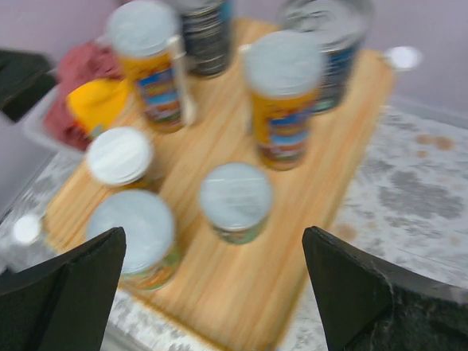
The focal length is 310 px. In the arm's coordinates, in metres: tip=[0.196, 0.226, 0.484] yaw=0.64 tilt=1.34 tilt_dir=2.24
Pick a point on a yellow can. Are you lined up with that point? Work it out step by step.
Yellow can: pixel (285, 64)
Going straight down, the gripper lands at: (245, 292)
Error right in the image: about 0.049 m
Error up in the image: about 0.145 m
Image right, in the arm's axes = (cos(yaw), sin(yaw)) = (cos(0.64), sin(0.64)) = (0.802, 0.597)
Image up, in the arm's axes = (-sin(yaw), cos(yaw)) = (-0.597, 0.802)
Move = error right * image right + error up * image up = 0.049 * (0.802, 0.597) + 0.145 * (-0.597, 0.802) = (-0.047, 0.146) m
Goal = tip + move = (0.196, 0.226) + (-0.047, 0.146) = (0.149, 0.372) m
Length of the move = sqrt((-0.047)^2 + 0.146^2) = 0.153 m
Lined up (within 0.02 m)? 0.153 >= 0.02, so no
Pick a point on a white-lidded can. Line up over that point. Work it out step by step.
White-lidded can: pixel (235, 193)
Going straight down, the gripper lands at: (245, 292)
Error right in the image: about -0.001 m
Error up in the image: about 0.079 m
Image right, in the arm's axes = (cos(yaw), sin(yaw)) = (cos(0.64), sin(0.64)) = (0.802, 0.597)
Image up, in the arm's axes = (-sin(yaw), cos(yaw)) = (-0.597, 0.802)
Move = error right * image right + error up * image up = -0.001 * (0.802, 0.597) + 0.079 * (-0.597, 0.802) = (-0.048, 0.063) m
Goal = tip + move = (0.196, 0.226) + (-0.048, 0.063) = (0.148, 0.289) m
Length of the move = sqrt((-0.048)^2 + 0.063^2) = 0.079 m
Lined up before moving (within 0.02 m)? 0.079 >= 0.02, so no
